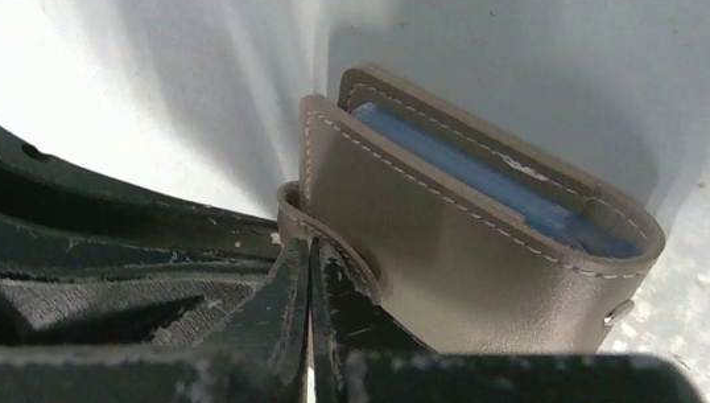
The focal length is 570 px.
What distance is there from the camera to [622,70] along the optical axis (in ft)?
0.31

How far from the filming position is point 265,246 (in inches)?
6.41

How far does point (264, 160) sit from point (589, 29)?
0.328 ft

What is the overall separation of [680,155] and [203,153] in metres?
0.14

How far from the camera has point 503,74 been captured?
0.11 meters

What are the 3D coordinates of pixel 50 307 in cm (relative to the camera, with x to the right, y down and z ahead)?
(-6.9, 2.4, 12.3)

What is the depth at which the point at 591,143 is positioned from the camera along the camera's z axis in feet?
0.34

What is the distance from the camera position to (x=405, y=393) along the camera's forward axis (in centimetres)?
3.4

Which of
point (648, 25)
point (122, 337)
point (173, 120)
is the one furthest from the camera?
point (173, 120)

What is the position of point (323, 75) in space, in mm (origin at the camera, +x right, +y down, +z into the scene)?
(-8, -30, 136)

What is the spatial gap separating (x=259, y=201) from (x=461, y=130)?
0.284 ft

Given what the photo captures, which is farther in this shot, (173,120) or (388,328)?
(173,120)

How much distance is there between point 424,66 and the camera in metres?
0.12

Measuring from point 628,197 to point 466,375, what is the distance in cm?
8.1

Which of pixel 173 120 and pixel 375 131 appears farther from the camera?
pixel 173 120

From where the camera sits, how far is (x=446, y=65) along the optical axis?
0.375 feet

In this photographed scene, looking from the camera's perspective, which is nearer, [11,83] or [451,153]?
[451,153]

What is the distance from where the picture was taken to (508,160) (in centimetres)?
11.2

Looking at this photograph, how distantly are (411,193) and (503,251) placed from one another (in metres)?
0.02

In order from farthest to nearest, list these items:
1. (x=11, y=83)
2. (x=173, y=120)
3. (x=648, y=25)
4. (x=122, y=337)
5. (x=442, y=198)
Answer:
(x=11, y=83) → (x=173, y=120) → (x=122, y=337) → (x=442, y=198) → (x=648, y=25)

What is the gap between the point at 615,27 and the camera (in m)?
0.09

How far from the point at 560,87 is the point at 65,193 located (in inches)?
4.70

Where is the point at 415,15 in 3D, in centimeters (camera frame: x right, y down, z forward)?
(1.2, -3.7, 11.2)
